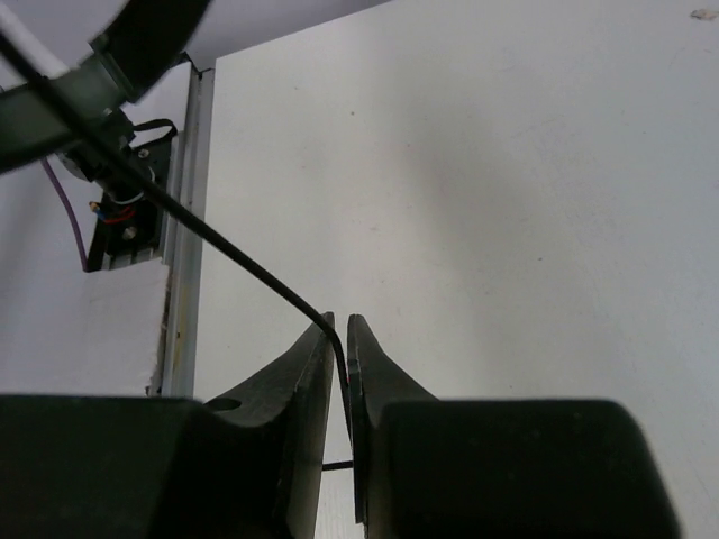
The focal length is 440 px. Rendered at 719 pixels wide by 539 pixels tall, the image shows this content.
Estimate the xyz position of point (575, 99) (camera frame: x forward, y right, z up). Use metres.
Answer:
(0.505, 0.250, 0.205)

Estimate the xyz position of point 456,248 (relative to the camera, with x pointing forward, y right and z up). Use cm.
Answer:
(43.9, 9.6, 2.7)

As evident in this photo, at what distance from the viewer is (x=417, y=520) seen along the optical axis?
0.030 meters

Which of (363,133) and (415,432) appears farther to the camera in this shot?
(363,133)

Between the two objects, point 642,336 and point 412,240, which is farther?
point 412,240

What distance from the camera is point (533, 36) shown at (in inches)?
22.89

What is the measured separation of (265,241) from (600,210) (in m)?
0.351

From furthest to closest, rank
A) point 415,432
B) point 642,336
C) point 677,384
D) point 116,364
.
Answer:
point 116,364, point 642,336, point 677,384, point 415,432

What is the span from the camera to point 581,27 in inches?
22.33

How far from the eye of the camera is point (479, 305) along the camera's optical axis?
1.317 feet

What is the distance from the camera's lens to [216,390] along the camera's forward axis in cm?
41.8

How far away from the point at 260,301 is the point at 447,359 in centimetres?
20.3

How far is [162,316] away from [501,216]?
0.377 meters

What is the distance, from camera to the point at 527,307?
1.279ft

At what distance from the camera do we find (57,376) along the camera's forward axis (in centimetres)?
47.1

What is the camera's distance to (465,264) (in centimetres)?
42.7

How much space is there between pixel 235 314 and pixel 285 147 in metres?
0.246

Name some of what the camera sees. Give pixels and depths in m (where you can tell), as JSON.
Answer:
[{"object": "rail", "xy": [182, 279], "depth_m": 0.510}, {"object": "cord", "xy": [223, 243]}]
